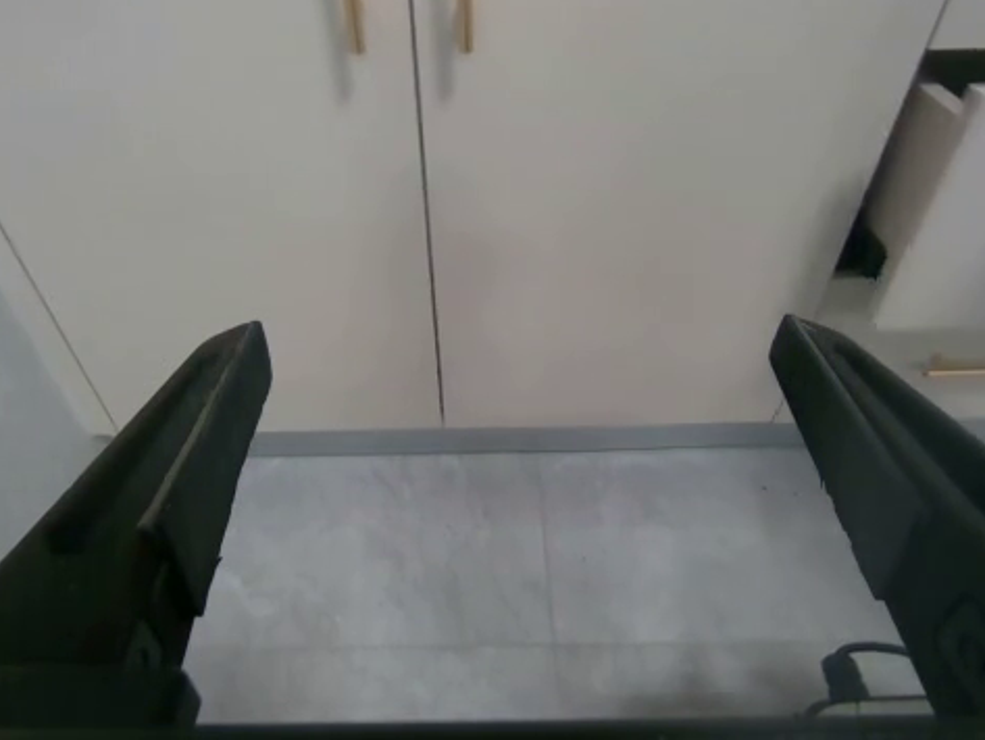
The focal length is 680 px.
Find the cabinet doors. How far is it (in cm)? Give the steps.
Location: (602, 199)
Edge pixels: (430, 207), (854, 207)
Span in pixels = 854 - 430 = 424 px
Actual span ≈ 41.0 cm
Distance from the camera = focal length · actual span / span in pixels = 680 · 41.0 / 424 = 65.8 cm
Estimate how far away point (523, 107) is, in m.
0.568
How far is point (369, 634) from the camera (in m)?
0.795
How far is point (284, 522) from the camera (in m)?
0.903
